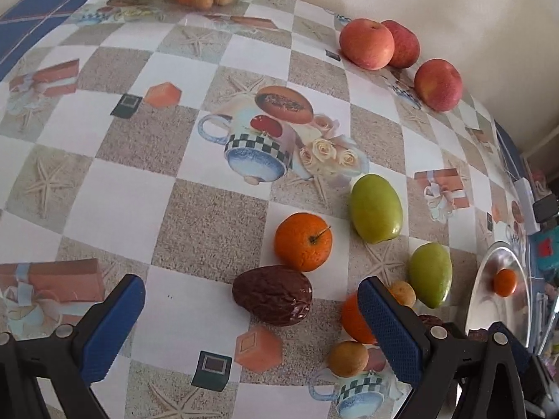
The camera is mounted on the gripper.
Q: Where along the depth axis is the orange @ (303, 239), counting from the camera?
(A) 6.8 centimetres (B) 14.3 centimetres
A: (B) 14.3 centimetres
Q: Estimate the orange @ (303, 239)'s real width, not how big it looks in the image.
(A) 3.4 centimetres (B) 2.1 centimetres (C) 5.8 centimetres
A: (A) 3.4 centimetres
